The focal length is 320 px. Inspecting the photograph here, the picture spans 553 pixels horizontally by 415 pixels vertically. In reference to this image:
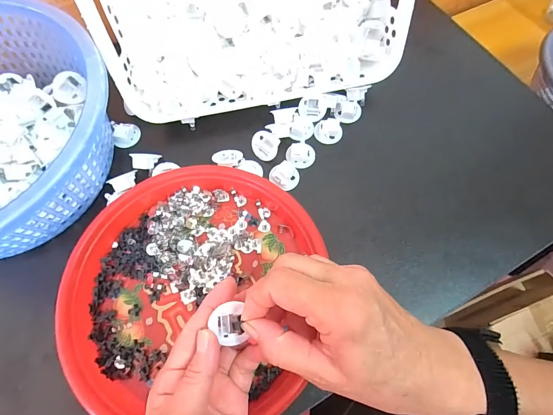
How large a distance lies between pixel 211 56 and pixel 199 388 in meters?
0.323

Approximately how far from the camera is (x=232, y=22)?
1.148ft

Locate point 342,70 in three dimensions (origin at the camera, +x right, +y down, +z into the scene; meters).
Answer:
(0.075, -0.158, 0.366)

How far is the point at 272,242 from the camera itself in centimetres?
32.4

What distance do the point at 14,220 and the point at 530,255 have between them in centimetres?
45.8

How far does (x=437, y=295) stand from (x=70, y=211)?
14.35 inches

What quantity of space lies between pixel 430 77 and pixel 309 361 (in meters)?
0.411

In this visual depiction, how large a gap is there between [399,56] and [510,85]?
0.182 metres

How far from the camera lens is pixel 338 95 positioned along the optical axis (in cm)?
38.5

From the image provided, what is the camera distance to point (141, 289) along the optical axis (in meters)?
0.309

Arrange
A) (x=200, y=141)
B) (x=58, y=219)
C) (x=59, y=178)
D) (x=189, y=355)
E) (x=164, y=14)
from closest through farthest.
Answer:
(x=189, y=355)
(x=59, y=178)
(x=58, y=219)
(x=164, y=14)
(x=200, y=141)

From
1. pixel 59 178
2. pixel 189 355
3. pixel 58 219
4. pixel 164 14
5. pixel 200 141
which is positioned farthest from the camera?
pixel 200 141

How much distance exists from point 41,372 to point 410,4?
1.661 feet

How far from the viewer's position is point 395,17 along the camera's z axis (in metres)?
0.348

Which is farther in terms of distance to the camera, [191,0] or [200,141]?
[200,141]

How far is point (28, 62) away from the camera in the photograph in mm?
373

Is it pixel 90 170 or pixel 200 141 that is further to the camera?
pixel 200 141

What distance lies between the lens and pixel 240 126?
1.403 feet

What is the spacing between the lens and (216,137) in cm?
43.0

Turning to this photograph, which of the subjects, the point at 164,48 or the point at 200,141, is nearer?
the point at 164,48

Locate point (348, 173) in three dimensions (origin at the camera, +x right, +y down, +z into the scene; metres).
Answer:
(0.084, -0.040, 0.372)

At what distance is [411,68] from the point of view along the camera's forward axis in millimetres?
433

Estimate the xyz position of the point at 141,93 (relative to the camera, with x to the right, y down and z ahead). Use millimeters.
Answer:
(-145, -123, 343)
